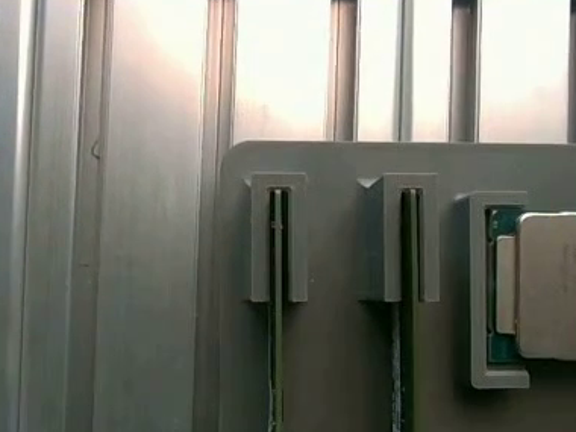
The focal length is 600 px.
> farther from camera: the spot at pixel column 472, row 346 or the spot at pixel column 376, row 35?
spot at pixel column 376, row 35
> Please report the distance between the lens and the spot at pixel column 469, row 363. Give it in centimeters.
17.5
> In this photo, does the spot at pixel column 152, row 81 lie less than 8.3cm from the point the shot was taken from? True or false?
False.
> What's the depth of the spot at pixel column 528, row 153 in this frame (centimeters)?
19.6
> For this image, determine the depth of the spot at pixel column 93, row 28. Give it in centimeters.
20.1
> Give me the depth of the spot at pixel column 297, row 81. Give it in centimeters.
19.9
> I want to know how far the spot at pixel column 469, row 363 is from the spot at pixel column 376, row 35. Give it in centimeters.
10.8
